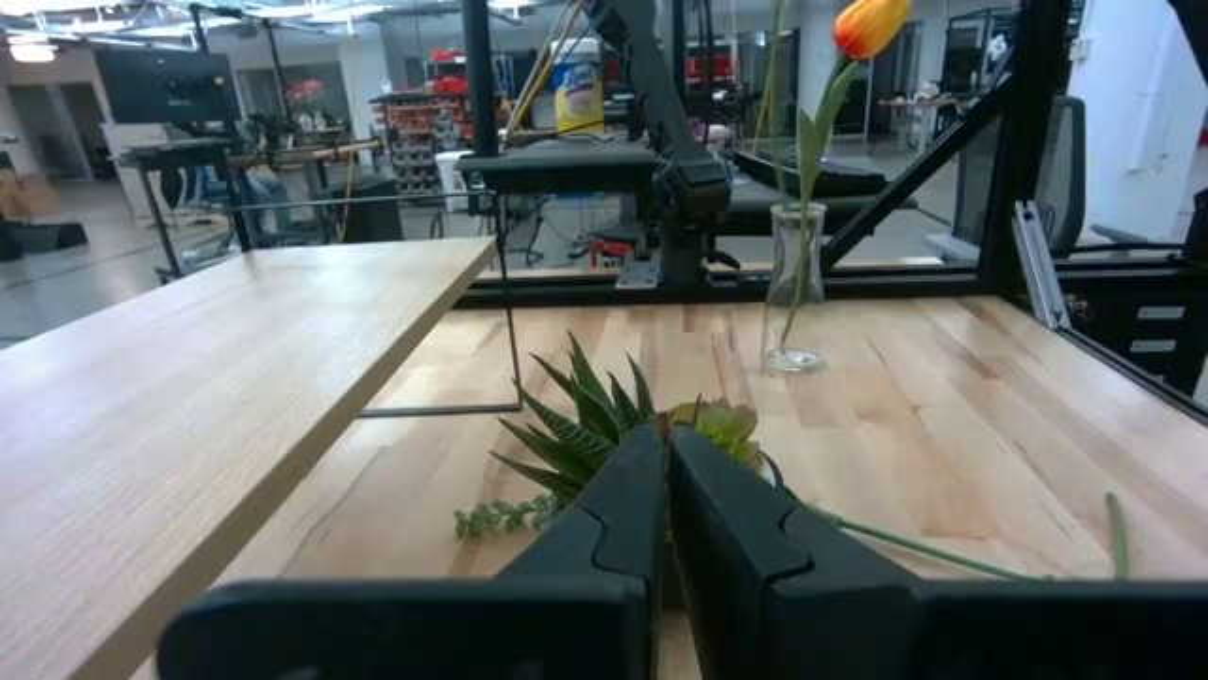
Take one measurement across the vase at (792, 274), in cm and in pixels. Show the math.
Physical span ≈ 15.7 cm
Opposite edges: (791, 371), (793, 203)
Span in pixels = √((793 − 791)² + (371 − 203)²) = 168 px
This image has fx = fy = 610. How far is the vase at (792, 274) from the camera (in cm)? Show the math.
Distance from the camera = focal length × physical span ÷ span in pixels = 610 × 15.7 ÷ 168 = 57.0 cm
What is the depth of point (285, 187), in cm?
362.1
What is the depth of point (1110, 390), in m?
0.51
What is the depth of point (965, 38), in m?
3.37
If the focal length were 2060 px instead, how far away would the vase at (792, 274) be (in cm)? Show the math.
Distance from the camera = focal length × physical span ÷ span in pixels = 2060 × 15.7 ÷ 168 = 192.5 cm
